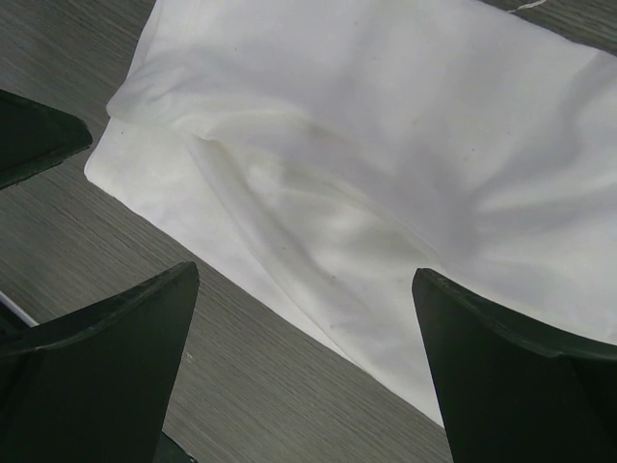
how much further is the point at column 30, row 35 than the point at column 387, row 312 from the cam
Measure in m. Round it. around 0.06 m
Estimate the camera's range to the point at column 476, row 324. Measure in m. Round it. around 0.09 m
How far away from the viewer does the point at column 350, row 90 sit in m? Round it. around 0.21 m
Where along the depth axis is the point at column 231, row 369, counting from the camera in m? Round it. around 0.27 m
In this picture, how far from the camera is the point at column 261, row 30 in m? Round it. around 0.21 m
